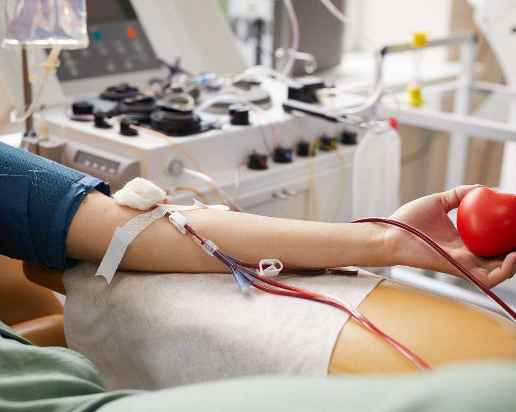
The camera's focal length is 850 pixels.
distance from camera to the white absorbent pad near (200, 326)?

That's 29.1 inches.

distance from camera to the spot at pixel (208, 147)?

That's 42.1 inches.

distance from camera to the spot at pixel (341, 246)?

That's 31.6 inches.

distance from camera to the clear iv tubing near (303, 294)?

That's 29.8 inches.

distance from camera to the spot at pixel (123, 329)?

That's 31.2 inches.

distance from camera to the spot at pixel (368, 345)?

That's 27.4 inches.

